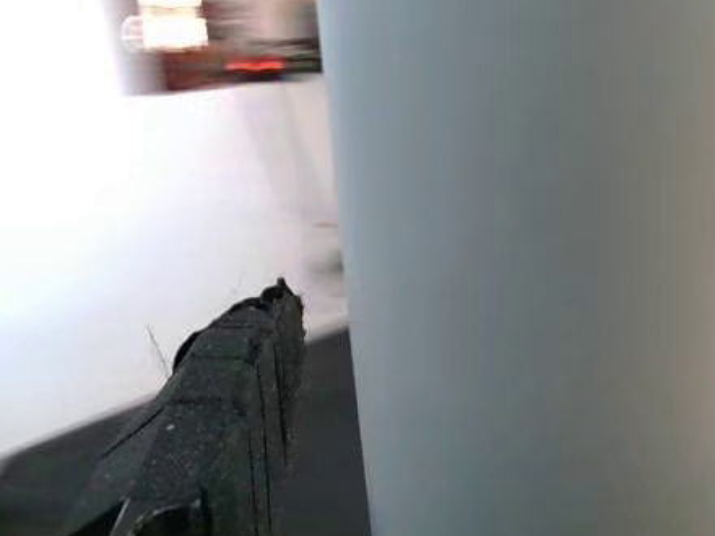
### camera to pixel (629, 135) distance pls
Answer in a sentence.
Pixel (629, 135) is at a depth of 4 cm.

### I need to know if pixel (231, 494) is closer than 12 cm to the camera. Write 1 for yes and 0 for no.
1

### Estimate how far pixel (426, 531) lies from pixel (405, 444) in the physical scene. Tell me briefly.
Straight-line distance, pixel (405, 444) to pixel (426, 531): 1 cm.

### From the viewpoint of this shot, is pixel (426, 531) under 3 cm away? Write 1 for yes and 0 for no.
0

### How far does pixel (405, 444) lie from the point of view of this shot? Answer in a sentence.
Relative to the camera, pixel (405, 444) sits at a depth of 6 cm.

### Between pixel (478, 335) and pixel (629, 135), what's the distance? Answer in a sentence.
The segment joining pixel (478, 335) and pixel (629, 135) has a length of 2 cm.

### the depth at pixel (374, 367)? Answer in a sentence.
Seen from the camera, pixel (374, 367) lies at a depth of 6 cm.

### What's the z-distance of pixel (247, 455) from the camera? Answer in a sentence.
Pixel (247, 455) sits 7 cm from the camera.

